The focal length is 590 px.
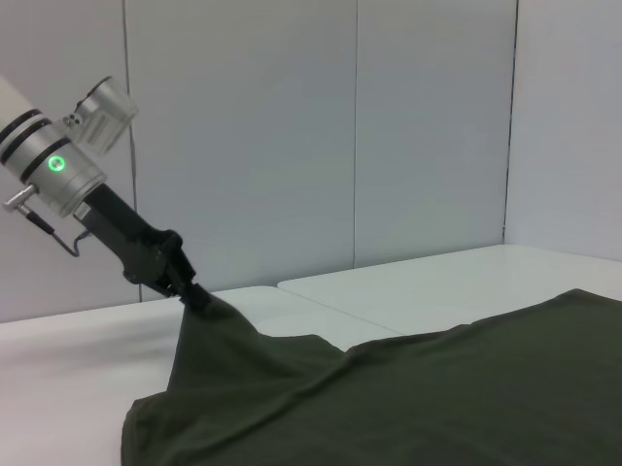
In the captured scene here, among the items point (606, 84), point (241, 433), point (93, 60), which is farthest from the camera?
point (606, 84)

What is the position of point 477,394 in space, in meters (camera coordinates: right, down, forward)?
(0.142, 0.142, 0.524)

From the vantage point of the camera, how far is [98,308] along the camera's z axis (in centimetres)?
83.2

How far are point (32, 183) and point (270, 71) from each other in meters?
0.468

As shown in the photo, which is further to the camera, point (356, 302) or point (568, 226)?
point (568, 226)

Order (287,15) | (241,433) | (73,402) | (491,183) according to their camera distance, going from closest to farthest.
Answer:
(241,433) < (73,402) < (287,15) < (491,183)

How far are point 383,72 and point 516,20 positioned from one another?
1.248ft

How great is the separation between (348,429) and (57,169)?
1.222ft

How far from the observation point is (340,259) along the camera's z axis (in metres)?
1.083

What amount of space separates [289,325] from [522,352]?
0.282 meters

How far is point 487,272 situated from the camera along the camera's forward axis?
1.046 m

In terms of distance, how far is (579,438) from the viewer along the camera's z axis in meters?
0.446

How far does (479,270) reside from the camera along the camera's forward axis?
41.59 inches

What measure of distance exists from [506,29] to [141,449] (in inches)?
44.31

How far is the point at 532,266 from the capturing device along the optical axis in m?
1.085

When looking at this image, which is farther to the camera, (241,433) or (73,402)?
(73,402)

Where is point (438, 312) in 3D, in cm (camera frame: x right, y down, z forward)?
(16.6, 10.6, 80.3)

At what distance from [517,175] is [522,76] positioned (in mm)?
208

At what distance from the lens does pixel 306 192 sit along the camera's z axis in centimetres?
101.7

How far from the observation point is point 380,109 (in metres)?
1.084

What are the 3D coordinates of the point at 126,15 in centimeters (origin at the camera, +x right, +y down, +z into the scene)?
(-25.9, -30.0, 81.1)

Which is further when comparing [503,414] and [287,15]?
[287,15]

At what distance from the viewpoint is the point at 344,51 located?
3.356ft
